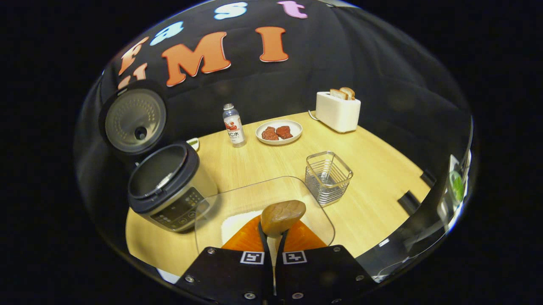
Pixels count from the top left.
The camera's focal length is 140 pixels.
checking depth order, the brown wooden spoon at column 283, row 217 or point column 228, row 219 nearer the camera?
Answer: It looks like the brown wooden spoon at column 283, row 217 is nearer.
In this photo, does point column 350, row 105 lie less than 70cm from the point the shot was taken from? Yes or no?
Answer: yes
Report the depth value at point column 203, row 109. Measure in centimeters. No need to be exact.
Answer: The camera is 63cm from point column 203, row 109.
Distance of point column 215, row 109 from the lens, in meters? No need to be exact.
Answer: Roughly 0.65m from the viewpoint.
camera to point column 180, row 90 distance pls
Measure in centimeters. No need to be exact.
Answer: Roughly 52cm.
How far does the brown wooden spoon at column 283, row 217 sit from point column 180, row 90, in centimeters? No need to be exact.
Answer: Estimated: 78cm.
